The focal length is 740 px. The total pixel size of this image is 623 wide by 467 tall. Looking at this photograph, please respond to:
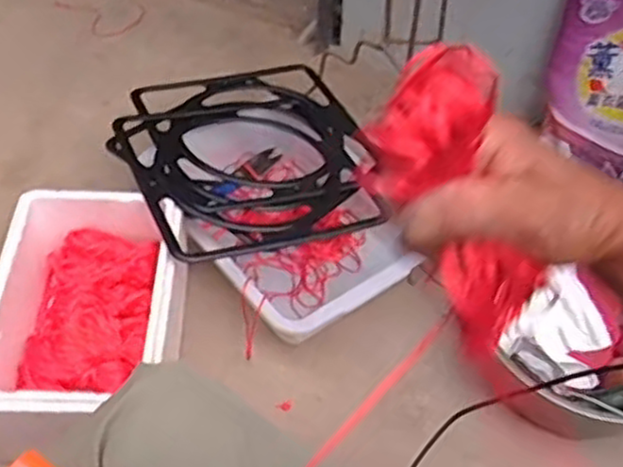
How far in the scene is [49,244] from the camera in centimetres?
106.5

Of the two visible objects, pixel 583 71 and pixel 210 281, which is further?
pixel 583 71

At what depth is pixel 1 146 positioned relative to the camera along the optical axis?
1283 mm

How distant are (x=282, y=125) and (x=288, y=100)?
0.275 ft

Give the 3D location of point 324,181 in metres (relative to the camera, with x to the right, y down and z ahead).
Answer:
(0.018, -0.076, 1.103)

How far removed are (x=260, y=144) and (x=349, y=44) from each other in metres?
0.28

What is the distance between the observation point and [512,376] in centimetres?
88.8

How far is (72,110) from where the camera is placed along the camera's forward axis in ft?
4.54

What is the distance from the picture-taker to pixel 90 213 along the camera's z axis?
1.03 meters

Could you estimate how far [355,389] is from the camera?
975mm

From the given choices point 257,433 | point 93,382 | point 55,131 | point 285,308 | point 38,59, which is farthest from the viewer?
point 38,59

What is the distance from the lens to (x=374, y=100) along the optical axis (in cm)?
143.9

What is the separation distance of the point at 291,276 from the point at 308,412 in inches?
9.38

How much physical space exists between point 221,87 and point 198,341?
0.49 metres

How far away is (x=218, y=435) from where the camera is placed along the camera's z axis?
536 mm

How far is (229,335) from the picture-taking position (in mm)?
1040

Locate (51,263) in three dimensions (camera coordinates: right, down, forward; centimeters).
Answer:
(-37.3, 4.4, 105.2)

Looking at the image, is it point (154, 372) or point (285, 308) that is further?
point (285, 308)

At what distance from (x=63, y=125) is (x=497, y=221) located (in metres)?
1.17

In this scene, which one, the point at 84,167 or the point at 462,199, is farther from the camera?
the point at 84,167

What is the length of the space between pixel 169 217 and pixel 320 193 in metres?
0.22

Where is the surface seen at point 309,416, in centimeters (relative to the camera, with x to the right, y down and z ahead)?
(-0.3, 24.5, 97.4)

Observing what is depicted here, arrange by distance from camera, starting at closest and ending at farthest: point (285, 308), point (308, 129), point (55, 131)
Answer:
1. point (285, 308)
2. point (308, 129)
3. point (55, 131)
